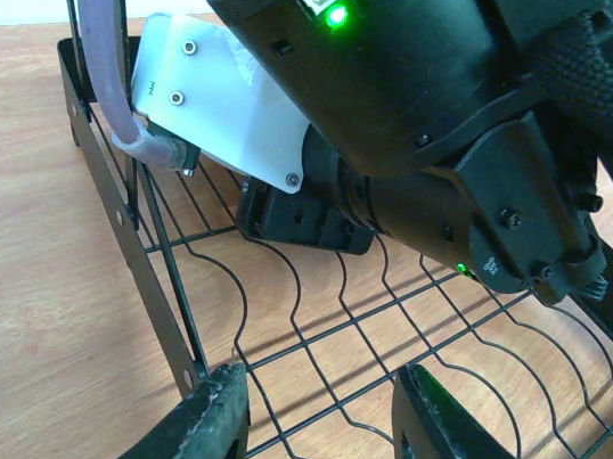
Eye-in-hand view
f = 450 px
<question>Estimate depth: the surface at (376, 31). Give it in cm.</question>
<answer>The depth is 9.0 centimetres.</answer>
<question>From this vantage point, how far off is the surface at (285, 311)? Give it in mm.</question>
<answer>Around 281 millimetres.</answer>
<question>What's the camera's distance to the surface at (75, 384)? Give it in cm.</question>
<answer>Close to 22.7 centimetres.</answer>
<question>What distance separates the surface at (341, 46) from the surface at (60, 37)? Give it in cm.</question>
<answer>roughly 43.0 centimetres</answer>
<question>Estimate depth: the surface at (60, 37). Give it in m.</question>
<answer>Looks like 0.422 metres.</answer>
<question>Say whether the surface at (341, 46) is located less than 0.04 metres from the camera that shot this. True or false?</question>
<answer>false</answer>
